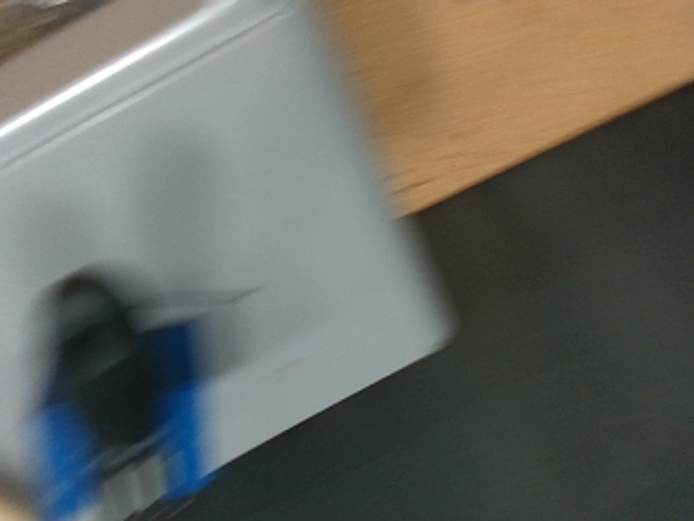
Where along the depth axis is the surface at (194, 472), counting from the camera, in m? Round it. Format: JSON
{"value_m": 0.21}
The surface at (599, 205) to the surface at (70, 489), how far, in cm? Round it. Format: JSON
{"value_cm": 44}
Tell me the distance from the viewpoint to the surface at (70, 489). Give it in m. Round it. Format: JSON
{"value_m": 0.21}
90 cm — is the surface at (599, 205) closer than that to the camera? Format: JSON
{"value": true}
